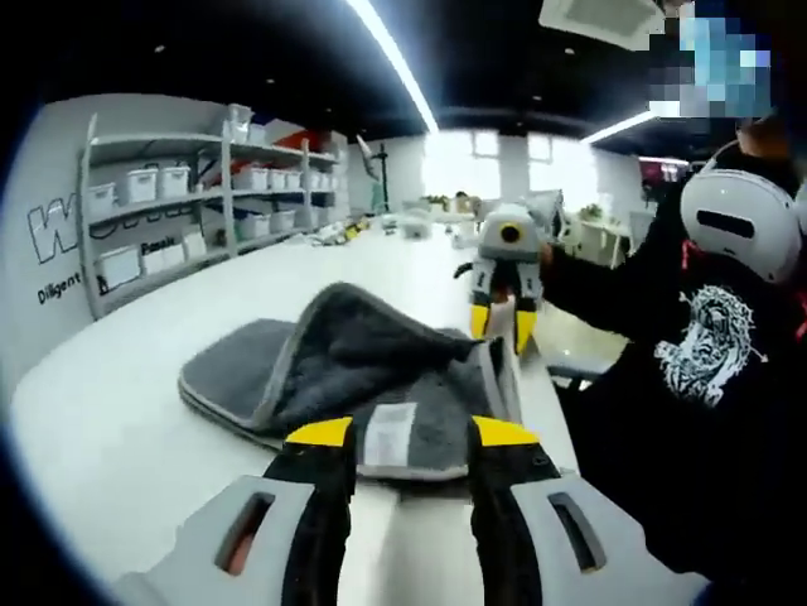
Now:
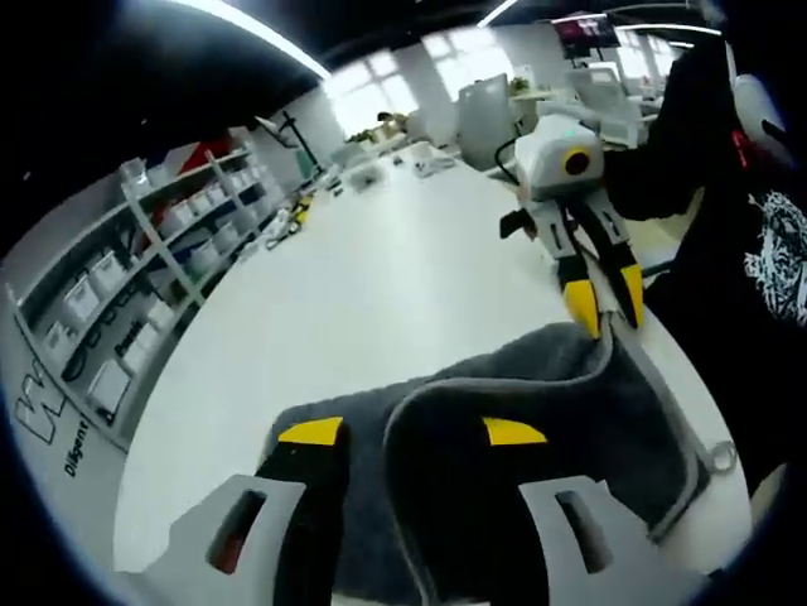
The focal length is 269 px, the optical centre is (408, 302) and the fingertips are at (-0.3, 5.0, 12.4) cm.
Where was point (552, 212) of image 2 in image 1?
[487, 266]
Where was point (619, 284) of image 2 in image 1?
[513, 325]
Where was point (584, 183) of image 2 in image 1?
[517, 253]
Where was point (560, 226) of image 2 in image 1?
[488, 275]
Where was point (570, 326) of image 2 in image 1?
[462, 334]
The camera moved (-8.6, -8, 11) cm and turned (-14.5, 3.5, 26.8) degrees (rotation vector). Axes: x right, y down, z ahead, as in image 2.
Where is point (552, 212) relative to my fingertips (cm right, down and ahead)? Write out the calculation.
Match in image 1: (487, 266)
Lens distortion: too large to triangulate
Depth ≈ 19.9 cm
Right of the camera ≈ 12.4 cm
Down from the camera ≈ -7.8 cm
Offset = (right, down, depth) - fingertips = (12.4, -7.8, 19.9) - (-0.3, 5.0, 12.4) = (12.7, -12.8, 7.5) cm
If I closed now, would that point be between the fingertips? no
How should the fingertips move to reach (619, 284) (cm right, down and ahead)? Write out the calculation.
Match in image 1: (513, 325)
Lens distortion: too large to triangulate
Depth ≈ 16.8 cm
Right of the camera ≈ 17.1 cm
Down from the camera ≈ -1.5 cm
Offset = (right, down, depth) - fingertips = (17.1, -1.5, 16.8) - (-0.3, 5.0, 12.4) = (17.4, -6.5, 4.4) cm
If I closed now, would that point be between the fingertips? no
